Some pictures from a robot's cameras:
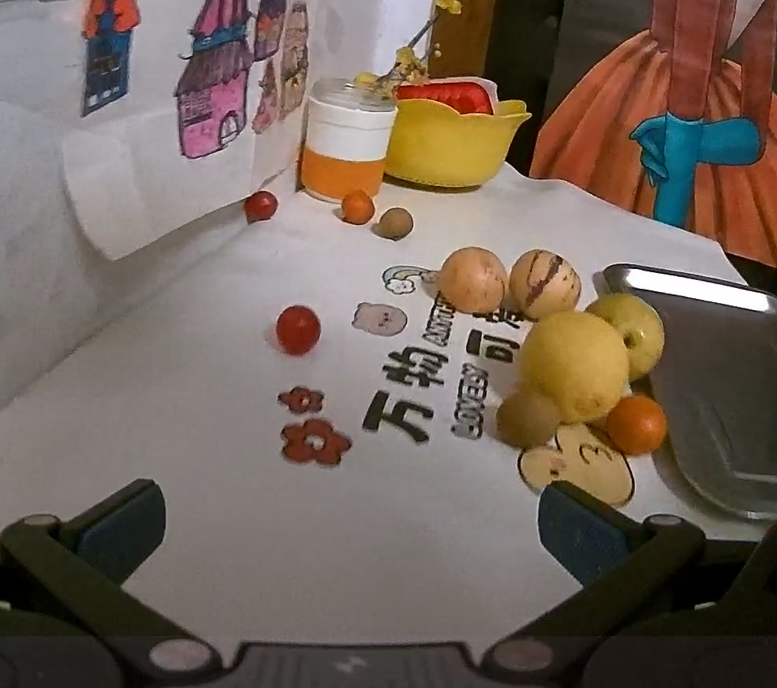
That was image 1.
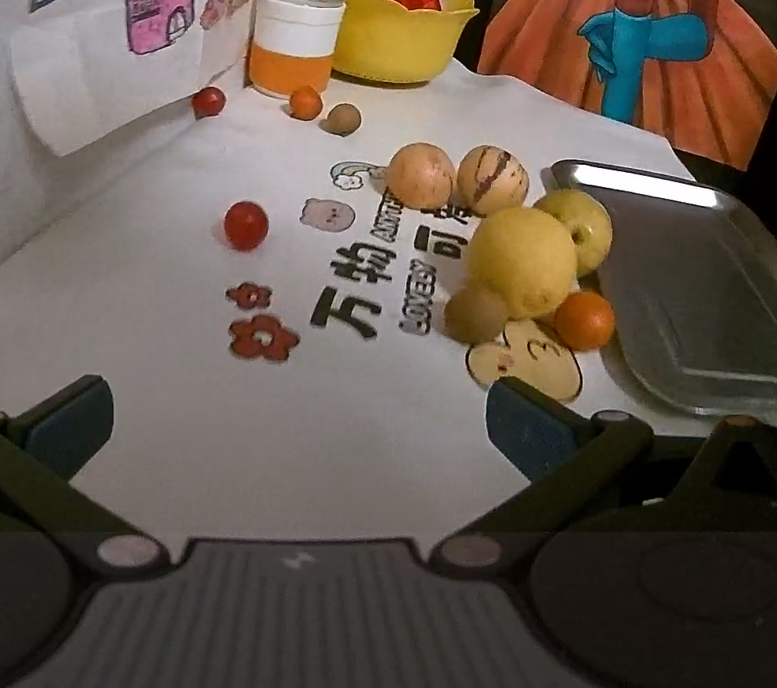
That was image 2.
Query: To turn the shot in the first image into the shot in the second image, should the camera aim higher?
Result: no
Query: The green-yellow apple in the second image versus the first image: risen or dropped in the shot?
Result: risen
